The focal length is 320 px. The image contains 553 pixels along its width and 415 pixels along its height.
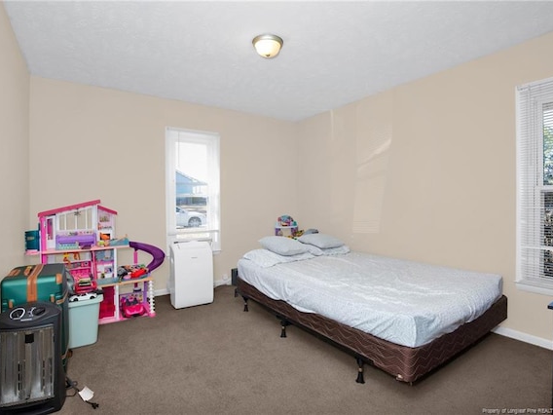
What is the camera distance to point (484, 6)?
226 cm

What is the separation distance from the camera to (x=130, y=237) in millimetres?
4002

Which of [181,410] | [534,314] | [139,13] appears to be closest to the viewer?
[181,410]

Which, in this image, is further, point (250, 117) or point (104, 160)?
point (250, 117)

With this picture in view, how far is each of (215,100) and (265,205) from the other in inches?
69.2

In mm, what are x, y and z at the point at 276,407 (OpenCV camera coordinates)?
(3, 1236, 1955)

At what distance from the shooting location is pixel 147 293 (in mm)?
3751

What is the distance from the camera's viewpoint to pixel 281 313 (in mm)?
3020

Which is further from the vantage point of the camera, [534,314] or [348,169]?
[348,169]

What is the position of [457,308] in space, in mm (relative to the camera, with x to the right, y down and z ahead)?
(1247, 696, 2189)

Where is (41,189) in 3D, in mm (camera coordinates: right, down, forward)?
(-2578, -198, 3463)

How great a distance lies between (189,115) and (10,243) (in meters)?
2.64

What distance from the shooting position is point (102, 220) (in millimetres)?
3672

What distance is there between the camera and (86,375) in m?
2.33

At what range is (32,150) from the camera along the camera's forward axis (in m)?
3.40

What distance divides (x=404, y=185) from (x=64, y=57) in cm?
378

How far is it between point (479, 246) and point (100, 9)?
380 cm

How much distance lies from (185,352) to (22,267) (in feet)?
4.75

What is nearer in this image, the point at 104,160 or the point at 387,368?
the point at 387,368

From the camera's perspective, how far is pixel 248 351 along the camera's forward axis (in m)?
2.68

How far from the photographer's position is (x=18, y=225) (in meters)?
2.78

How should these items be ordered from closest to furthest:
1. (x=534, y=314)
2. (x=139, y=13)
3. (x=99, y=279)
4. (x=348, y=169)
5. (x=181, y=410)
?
(x=181, y=410) → (x=139, y=13) → (x=534, y=314) → (x=99, y=279) → (x=348, y=169)

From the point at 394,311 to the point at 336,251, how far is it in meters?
2.00
